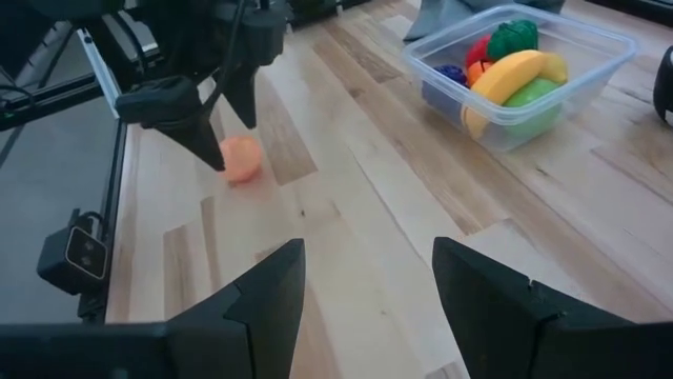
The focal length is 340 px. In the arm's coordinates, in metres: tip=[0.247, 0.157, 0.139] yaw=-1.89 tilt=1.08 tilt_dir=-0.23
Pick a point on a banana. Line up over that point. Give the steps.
Banana: pixel (515, 70)
Spot straight below the gripper: (393, 373)
Error right in the image ≈ 0.144 m
Error up in the image ≈ 0.238 m
Image right, in the arm's axes = (cos(yaw), sin(yaw)) = (cos(-1.89), sin(-1.89)) = (-0.314, -0.949)
Image up, in the arm's axes = (-sin(yaw), cos(yaw)) = (0.949, -0.314)
Move = error right · image right + error up · image up = 0.144 · (-0.314, -0.949) + 0.238 · (0.949, -0.314) = (0.181, -0.211) m
New position = tip + move = (0.247, 0.157) + (0.181, -0.211) = (0.428, -0.054) m
Distance to move = √(0.181² + (-0.211)²) = 0.278 m
Lined up before the move (within 0.02 m)? 0.278 ≥ 0.02, so no
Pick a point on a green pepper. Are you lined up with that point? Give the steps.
Green pepper: pixel (515, 36)
Spot straight below the gripper: (393, 373)
Error right in the image ≈ 0.155 m
Error up in the image ≈ 0.281 m
Image right, in the arm's axes = (cos(yaw), sin(yaw)) = (cos(-1.89), sin(-1.89)) = (-0.314, -0.949)
Image up, in the arm's axes = (-sin(yaw), cos(yaw)) = (0.949, -0.314)
Move = error right · image right + error up · image up = 0.155 · (-0.314, -0.949) + 0.281 · (0.949, -0.314) = (0.218, -0.235) m
New position = tip + move = (0.247, 0.157) + (0.218, -0.235) = (0.465, -0.078) m
Distance to move = √(0.218² + (-0.235)²) = 0.321 m
Lined up (within 0.02 m)? 0.321 ≥ 0.02, so no
